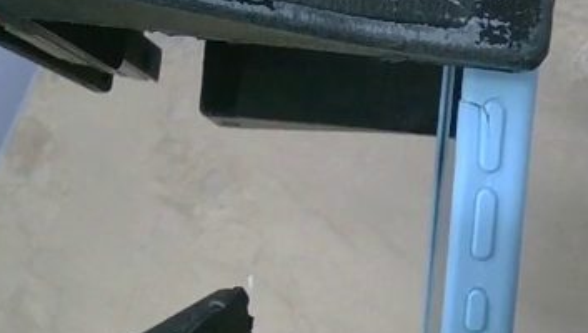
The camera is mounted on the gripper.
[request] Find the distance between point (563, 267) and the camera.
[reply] Approximately 273 mm
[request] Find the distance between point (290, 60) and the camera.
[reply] Approximately 192 mm
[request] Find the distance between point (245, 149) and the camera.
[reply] Approximately 416 mm
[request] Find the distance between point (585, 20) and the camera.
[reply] Approximately 301 mm
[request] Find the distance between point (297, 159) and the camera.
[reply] Approximately 388 mm
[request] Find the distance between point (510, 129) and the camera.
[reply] Approximately 110 mm
